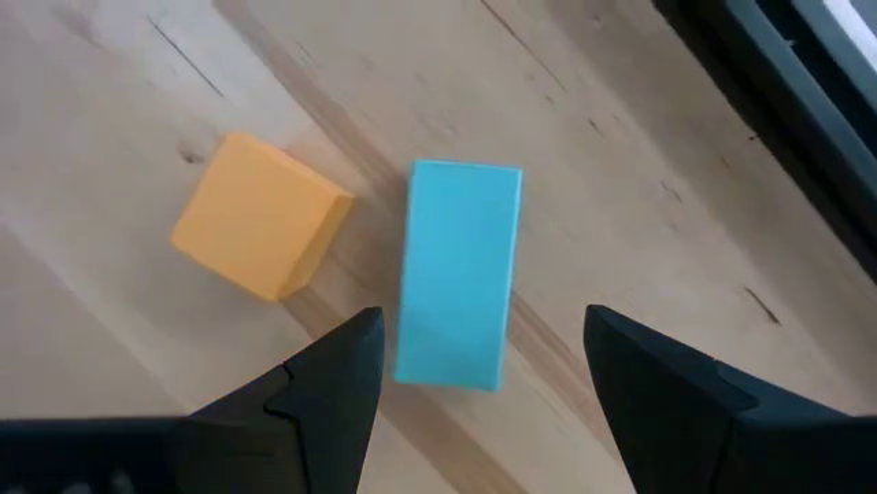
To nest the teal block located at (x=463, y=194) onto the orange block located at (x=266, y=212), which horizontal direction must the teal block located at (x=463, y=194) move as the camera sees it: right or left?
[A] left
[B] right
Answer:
A
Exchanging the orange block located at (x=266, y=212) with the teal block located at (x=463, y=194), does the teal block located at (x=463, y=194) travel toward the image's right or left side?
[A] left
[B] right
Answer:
A
